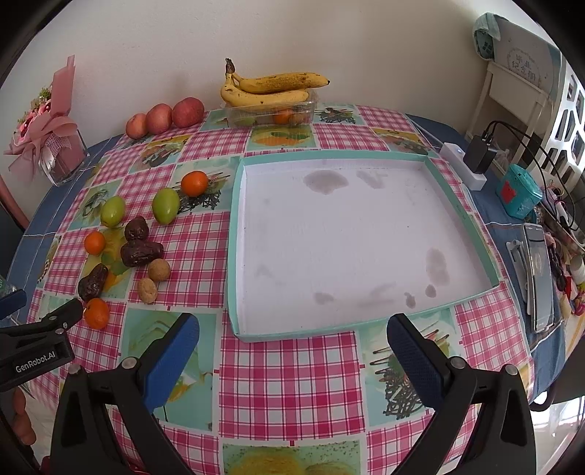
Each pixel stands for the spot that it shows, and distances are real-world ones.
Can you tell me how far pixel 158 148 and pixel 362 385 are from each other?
0.52 m

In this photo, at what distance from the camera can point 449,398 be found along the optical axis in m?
0.04

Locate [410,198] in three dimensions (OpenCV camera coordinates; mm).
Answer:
(167, -74, 280)

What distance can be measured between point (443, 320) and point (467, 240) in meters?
0.12

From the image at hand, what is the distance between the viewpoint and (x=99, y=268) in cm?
20.9

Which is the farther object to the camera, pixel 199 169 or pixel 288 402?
pixel 199 169

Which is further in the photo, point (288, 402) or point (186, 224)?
point (186, 224)

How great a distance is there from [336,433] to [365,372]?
0.06 meters

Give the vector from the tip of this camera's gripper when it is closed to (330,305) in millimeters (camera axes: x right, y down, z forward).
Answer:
(36, 15, 77)

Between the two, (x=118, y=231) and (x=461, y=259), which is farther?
(x=118, y=231)

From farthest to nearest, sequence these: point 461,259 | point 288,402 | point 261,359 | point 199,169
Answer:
point 199,169 → point 461,259 → point 261,359 → point 288,402

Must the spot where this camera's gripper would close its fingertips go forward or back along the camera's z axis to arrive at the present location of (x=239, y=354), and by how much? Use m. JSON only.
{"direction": "forward", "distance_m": 0.053}

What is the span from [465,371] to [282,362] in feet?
0.51

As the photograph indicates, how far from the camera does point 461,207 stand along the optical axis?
0.785ft

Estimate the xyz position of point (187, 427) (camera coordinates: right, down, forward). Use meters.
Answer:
(-0.093, 0.158, 0.139)

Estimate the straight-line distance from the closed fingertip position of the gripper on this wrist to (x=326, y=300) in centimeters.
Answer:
8.6

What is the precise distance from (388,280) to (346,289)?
47 mm

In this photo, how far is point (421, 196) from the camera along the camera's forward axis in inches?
11.15

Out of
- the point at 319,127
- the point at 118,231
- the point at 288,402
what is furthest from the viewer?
the point at 319,127

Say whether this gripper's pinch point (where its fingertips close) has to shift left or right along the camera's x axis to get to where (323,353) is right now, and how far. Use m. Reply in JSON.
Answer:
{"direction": "right", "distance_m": 0.027}

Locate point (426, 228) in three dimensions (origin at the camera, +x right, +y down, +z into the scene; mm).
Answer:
(174, -29, 252)

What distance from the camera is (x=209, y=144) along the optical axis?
1.180 feet

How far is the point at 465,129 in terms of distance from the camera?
1.568 ft

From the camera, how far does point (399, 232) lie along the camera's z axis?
0.25 m

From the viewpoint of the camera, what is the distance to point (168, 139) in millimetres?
397

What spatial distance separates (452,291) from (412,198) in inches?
5.61

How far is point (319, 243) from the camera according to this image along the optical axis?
24.2cm
